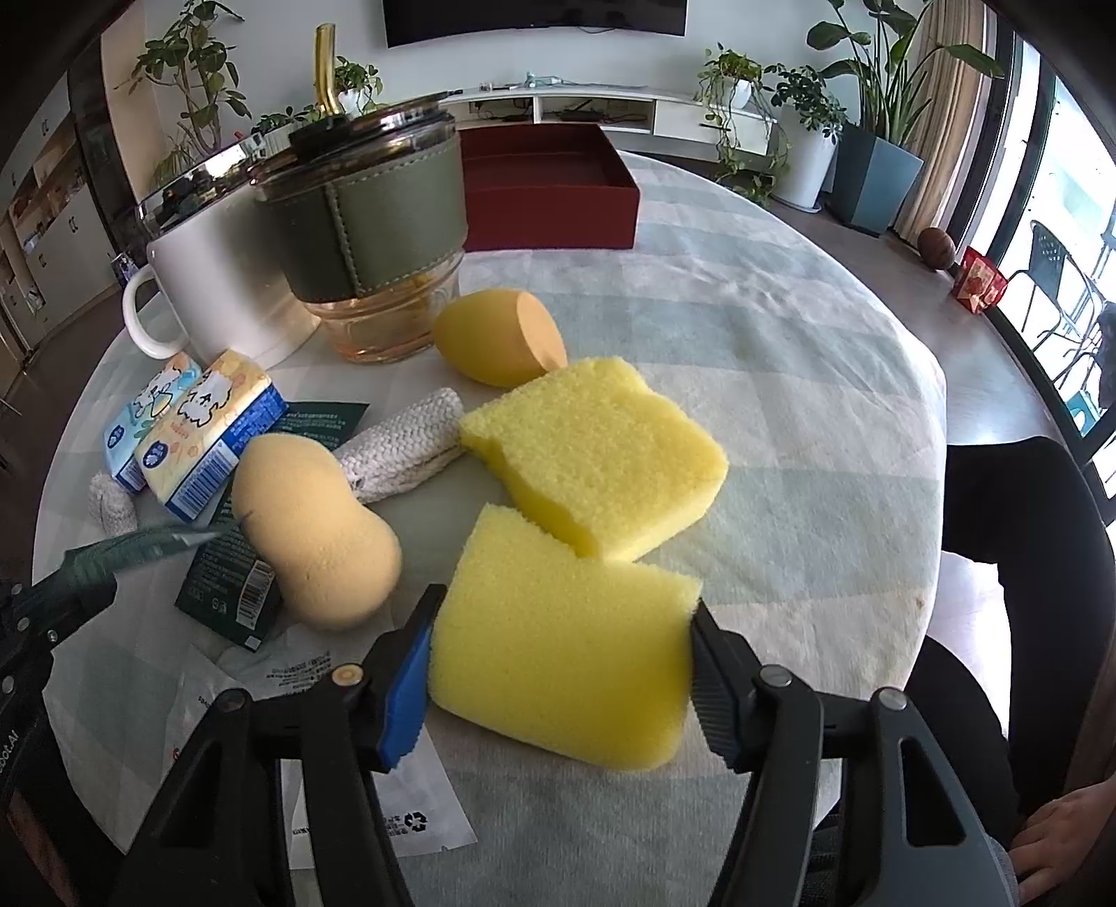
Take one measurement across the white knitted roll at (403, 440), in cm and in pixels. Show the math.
Actual span ≈ 2.5 cm
Endpoints: (390, 416), (426, 481)
Span in the image = √((426 - 390)² + (481 - 416)²) = 74 px
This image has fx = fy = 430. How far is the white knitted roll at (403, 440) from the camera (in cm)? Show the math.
Depth = focal length · actual span / span in the image = 430 · 2.5 / 74 = 14.5 cm
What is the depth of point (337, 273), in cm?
12.8
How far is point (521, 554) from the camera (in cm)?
10.7
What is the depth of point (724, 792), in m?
0.090
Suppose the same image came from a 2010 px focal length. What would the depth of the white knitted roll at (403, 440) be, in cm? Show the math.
Depth = focal length · actual span / span in the image = 2010 · 2.5 / 74 = 67.9 cm
